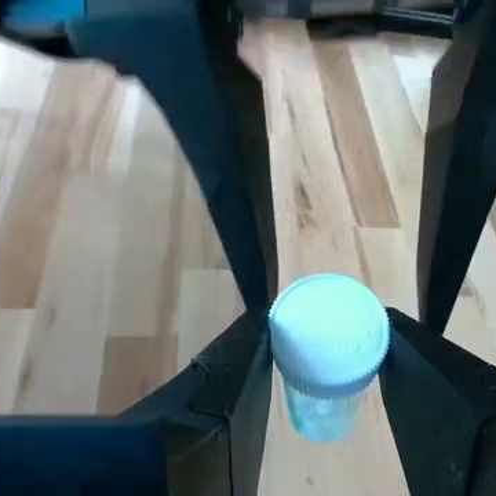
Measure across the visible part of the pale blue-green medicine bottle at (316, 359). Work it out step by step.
Actual size ≈ 2.4 cm
Edge pixels: (277, 367), (389, 345)
Size in the image = √((389 − 277)² + (367 − 345)²) = 114 px
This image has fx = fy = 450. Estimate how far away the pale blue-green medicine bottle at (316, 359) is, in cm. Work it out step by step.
Depth = focal length × actual size ÷ size in the image = 450 × 2.4 ÷ 114 = 9.5 cm
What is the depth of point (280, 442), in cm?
25.9
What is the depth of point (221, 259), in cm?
31.9
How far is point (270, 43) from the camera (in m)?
0.482
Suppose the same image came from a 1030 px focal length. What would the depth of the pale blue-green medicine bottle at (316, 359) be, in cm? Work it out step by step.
Depth = focal length × actual size ÷ size in the image = 1030 × 2.4 ÷ 114 = 21.7 cm
